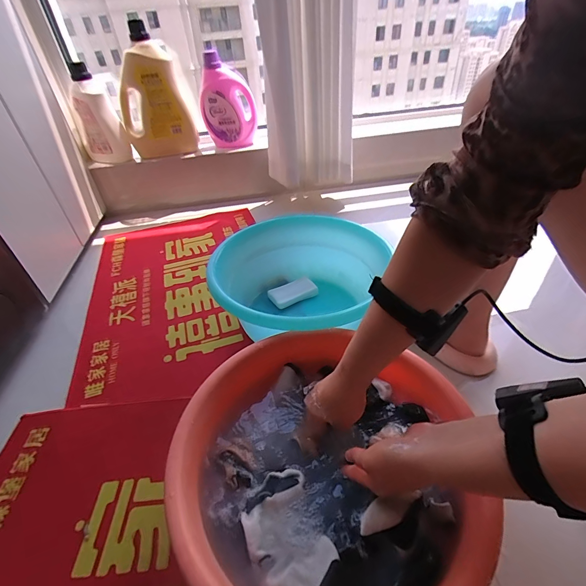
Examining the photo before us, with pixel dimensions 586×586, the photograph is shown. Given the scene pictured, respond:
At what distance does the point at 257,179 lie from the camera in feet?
4.518

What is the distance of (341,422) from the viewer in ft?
1.381

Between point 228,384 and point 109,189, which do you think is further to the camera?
point 109,189

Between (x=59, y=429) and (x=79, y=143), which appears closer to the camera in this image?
(x=59, y=429)

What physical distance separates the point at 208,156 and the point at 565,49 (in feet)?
4.014

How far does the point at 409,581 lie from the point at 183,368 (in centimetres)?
49.7

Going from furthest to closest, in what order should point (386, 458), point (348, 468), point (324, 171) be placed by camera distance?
point (324, 171) → point (348, 468) → point (386, 458)

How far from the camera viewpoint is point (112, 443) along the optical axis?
544 millimetres

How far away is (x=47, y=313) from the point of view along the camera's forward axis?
85.0 centimetres

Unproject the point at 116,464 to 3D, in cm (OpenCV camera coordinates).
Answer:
(-27.7, 26.9, 51.9)

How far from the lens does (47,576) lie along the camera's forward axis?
0.420m

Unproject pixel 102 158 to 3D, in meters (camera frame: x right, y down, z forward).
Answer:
(-0.714, -0.502, 1.241)

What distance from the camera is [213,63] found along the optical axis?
3.649 feet

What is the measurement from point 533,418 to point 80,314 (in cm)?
103.7

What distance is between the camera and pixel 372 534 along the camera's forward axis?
352 millimetres

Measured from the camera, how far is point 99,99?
113.9 centimetres

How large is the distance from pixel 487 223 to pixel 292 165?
2.998 ft

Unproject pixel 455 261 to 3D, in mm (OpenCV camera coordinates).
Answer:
(159, -31, 324)

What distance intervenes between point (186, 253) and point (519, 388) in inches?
37.00

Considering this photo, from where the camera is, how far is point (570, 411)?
0.239 m

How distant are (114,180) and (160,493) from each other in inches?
46.88

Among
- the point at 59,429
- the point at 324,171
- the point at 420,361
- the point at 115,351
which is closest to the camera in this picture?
the point at 420,361

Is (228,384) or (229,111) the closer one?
(228,384)
